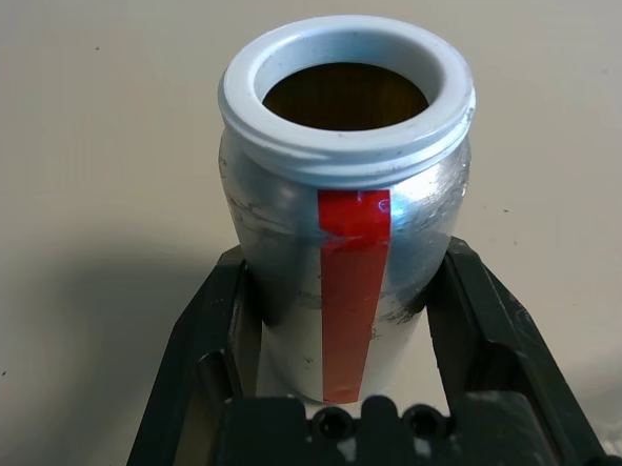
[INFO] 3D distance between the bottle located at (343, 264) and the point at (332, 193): 1.5 centimetres
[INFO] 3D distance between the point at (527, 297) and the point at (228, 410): 16.3 centimetres
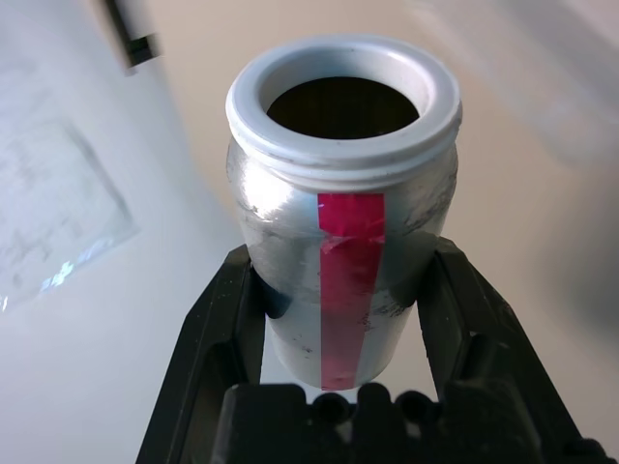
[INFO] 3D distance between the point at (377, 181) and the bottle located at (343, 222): 1.0 centimetres
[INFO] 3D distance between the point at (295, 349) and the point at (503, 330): 6.0 centimetres
